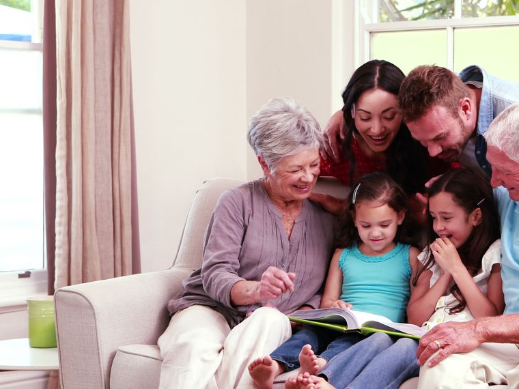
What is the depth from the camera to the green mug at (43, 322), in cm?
232.2
